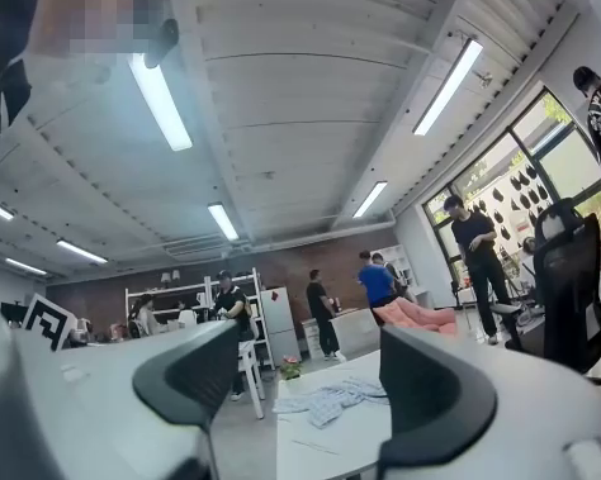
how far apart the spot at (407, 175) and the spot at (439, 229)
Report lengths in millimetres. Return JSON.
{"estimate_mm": 1609}
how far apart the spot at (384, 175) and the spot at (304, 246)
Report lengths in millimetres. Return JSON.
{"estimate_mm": 2493}
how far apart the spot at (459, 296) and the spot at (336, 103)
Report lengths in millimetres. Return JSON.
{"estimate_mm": 4186}
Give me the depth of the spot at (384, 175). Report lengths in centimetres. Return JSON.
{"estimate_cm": 320.3}
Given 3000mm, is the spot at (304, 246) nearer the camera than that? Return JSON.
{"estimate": false}
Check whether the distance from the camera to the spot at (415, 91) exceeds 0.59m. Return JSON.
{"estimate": true}
